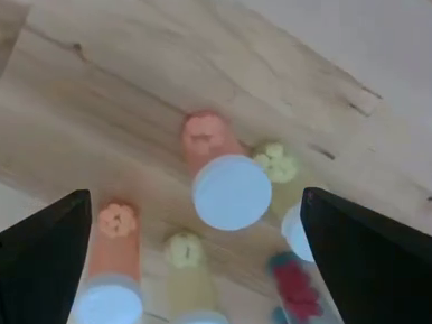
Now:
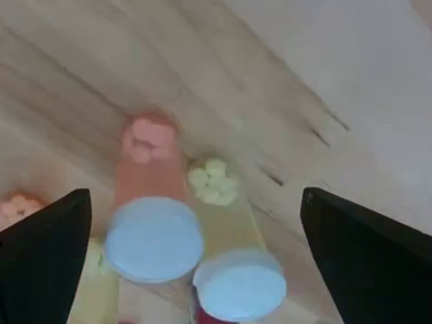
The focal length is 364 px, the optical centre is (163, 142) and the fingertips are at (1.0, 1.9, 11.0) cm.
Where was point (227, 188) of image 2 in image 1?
[288, 166]
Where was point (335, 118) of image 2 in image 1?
[367, 90]
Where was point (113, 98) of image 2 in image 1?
[176, 104]
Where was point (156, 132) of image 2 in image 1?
[208, 125]
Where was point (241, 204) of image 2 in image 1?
[302, 178]
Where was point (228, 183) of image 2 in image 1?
[288, 161]
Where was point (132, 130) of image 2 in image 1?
[188, 127]
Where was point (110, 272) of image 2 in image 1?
[200, 263]
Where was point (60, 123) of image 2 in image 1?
[141, 135]
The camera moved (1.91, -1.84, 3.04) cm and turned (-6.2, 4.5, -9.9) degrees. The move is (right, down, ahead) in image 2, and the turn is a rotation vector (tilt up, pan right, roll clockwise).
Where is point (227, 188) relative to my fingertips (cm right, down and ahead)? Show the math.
Match in image 1: (288, 166)
Lens distortion: small
Corrected for the turn = (288, 166) rotated by (6.2, -4.5, 9.9) degrees = (254, 145)
Parallax in y = 145 - 188 = -43 px
Pixels from centre = 145 - 142 = 3 px
Depth = (focal length * move down - pixels from centre * move ahead) / parallax = (364 * (-1.84) - 3 * 3.04) / (-43) = (-669.76 - 9.12) / (-43) = -678.88 / (-43) = 15.8 cm
Right of the camera = (x - centre x) * depth / focal length = (227 - 163) * 15.8 / 364 = 2.8 cm
Down from the camera = (y - centre y) * depth / focal length = (188 - 142) * 15.8 / 364 = 2.0 cm
Offset = (right, down, depth) - fingertips = (2.8, 2.0, 15.8) - (1.0, 1.9, 11.0) = (1.8, 0.1, 4.8) cm
Would closing now pinch that exact spot? no
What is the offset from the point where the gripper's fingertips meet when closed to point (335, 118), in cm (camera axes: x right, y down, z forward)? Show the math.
Match in image 1: (367, 90)
Lens distortion: small
Corrected for the turn = (367, 90) rotated by (6.2, -4.5, 9.9) degrees = (343, 85)
Parallax in y = 85 - 118 = -33 px
Pixels from centre = 85 - 142 = -57 px
Depth = (focal length * move down - pixels from centre * move ahead) / parallax = (364 * (-1.84) - (-57) * 3.04) / (-33) = (-669.76 - (-173.28)) / (-33) = -496.48 / (-33) = 15.0 cm
Right of the camera = (x - centre x) * depth / focal length = (335 - 163) * 15.0 / 364 = 7.1 cm
Down from the camera = (y - centre y) * depth / focal length = (118 - 142) * 15.0 / 364 = -1.0 cm
Offset = (right, down, depth) - fingertips = (7.1, -1.0, 15.0) - (1.0, 1.9, 11.0) = (6.1, -2.9, 4.0) cm
Would closing now pinch that exact spot? no
